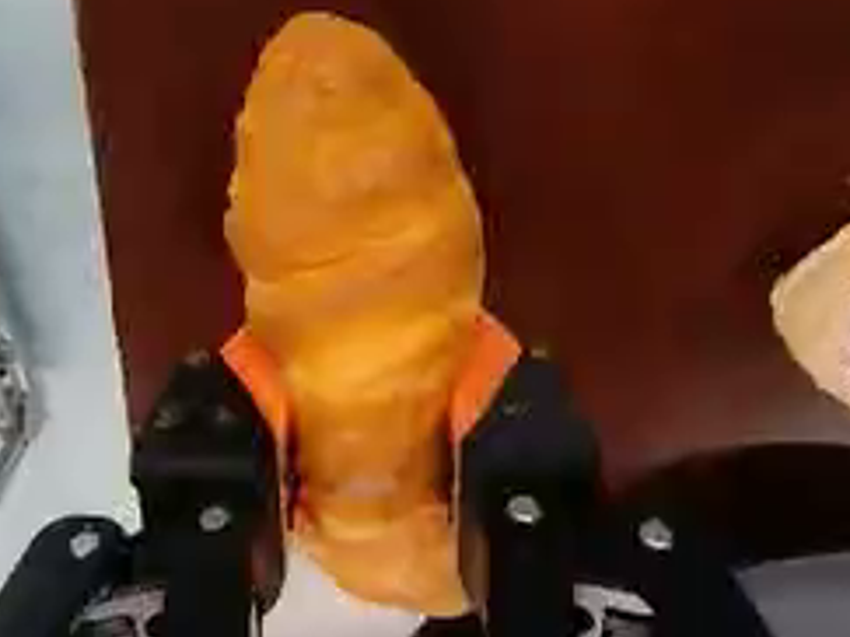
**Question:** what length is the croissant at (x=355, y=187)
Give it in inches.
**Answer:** around 4.5 in

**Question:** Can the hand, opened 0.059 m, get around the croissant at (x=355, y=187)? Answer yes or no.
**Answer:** yes

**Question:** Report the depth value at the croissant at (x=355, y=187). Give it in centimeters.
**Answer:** around 14.7 cm

